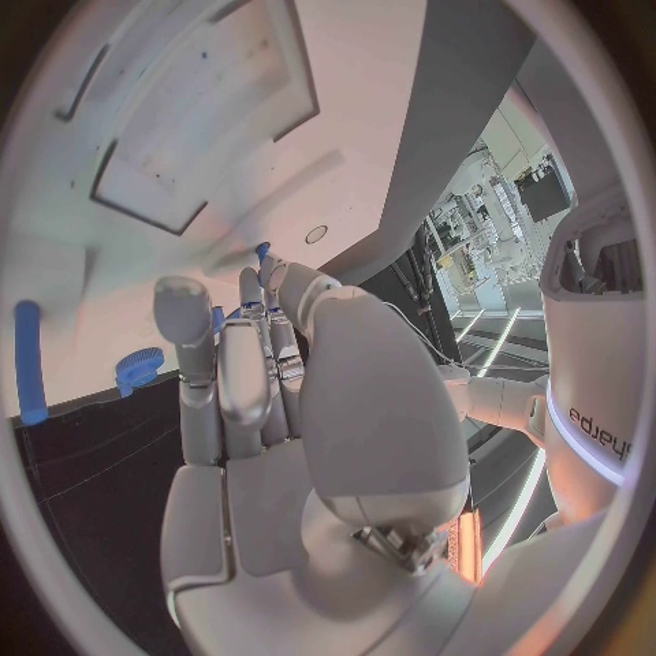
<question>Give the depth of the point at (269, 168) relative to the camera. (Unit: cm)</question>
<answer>About 7.4 cm from the camera.</answer>
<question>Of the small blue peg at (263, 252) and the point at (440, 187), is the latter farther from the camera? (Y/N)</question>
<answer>Y.</answer>
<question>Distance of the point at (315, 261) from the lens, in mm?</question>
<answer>Estimated at 218 mm.</answer>
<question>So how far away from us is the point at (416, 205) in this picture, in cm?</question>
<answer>Approximately 23.2 cm.</answer>
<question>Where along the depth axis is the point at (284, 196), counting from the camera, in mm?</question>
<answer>Roughly 97 mm.</answer>
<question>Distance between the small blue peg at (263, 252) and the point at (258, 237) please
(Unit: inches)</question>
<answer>The distance is about 0.4 in.</answer>
